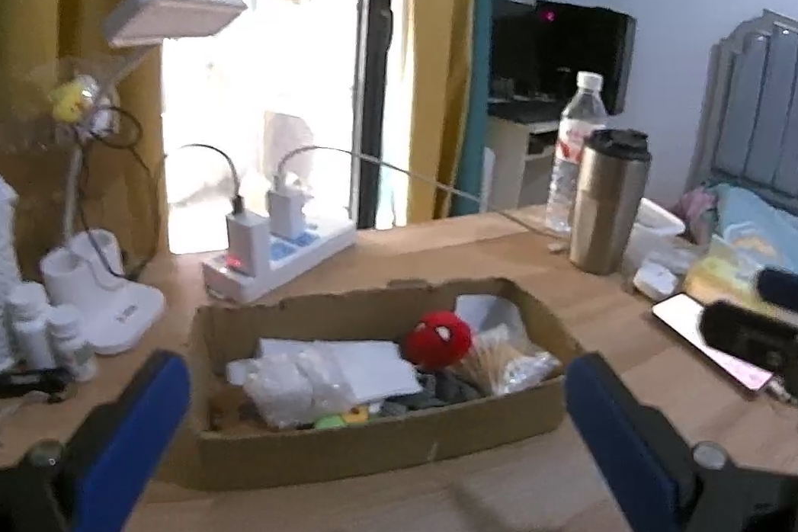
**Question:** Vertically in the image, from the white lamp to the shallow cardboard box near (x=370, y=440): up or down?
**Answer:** down

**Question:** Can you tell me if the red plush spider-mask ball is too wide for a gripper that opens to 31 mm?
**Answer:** yes

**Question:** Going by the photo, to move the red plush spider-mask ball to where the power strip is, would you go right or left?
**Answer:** left

